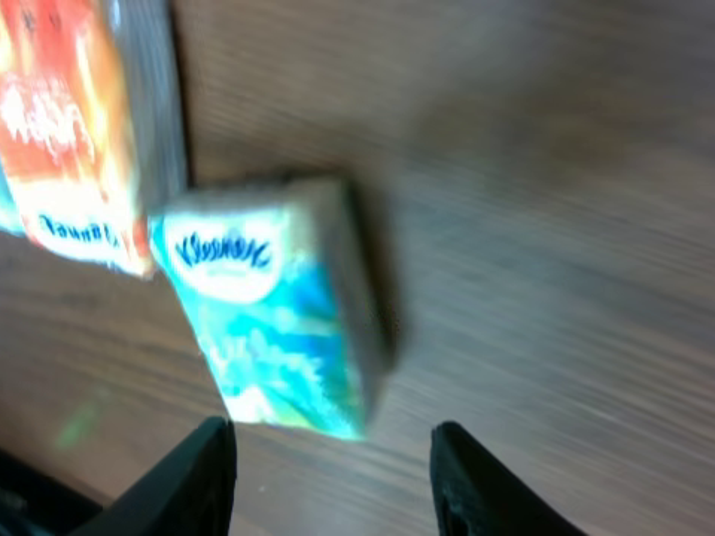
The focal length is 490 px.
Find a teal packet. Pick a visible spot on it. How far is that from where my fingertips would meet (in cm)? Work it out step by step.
Where the fingertips would meet: pixel (335, 443), depth ≈ 9.5 cm
Teal packet: pixel (256, 247), depth ≈ 11.3 cm
Ahead = object depth − fingertip depth = 11.3 − 9.5 = 1.8 cm
Right of the fingertips ≈ -1.8 cm
Down from the fingertips ≈ -3.9 cm
Total distance = √(ahead² + right² + down²) = √(1.8² + (-1.8)² + (-3.9)²) = 4.7 cm
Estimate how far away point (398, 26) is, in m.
0.105
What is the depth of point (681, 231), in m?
0.105
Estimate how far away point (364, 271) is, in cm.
14.0
